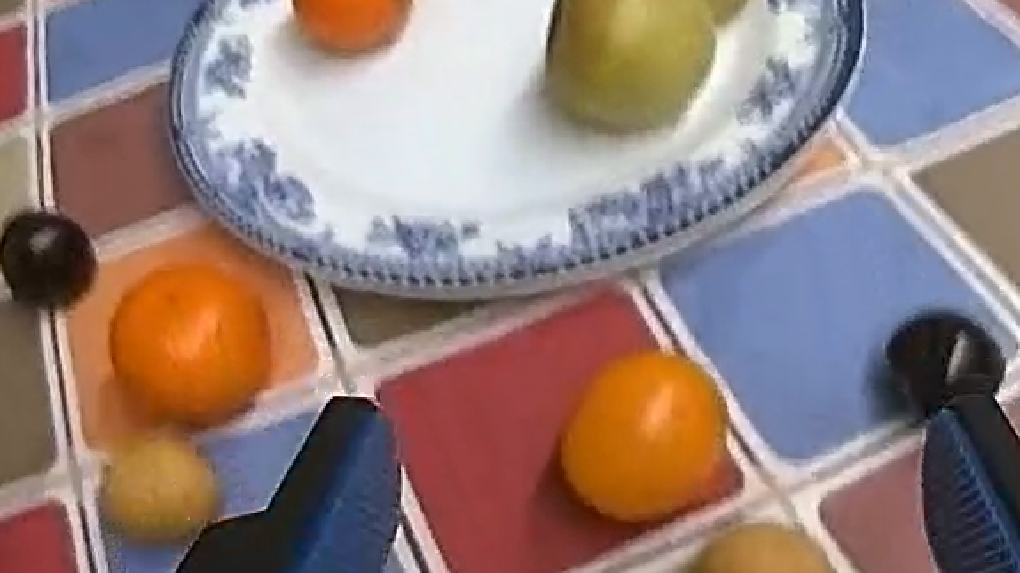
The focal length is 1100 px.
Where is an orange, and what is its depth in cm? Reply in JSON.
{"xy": [639, 451], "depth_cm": 21.3}
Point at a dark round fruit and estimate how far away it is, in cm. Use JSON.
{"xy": [944, 355], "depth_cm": 22.6}
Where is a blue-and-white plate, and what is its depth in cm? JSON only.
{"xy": [423, 162], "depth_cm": 30.5}
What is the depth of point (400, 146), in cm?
31.1
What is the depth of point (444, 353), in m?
0.261
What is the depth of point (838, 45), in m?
0.316
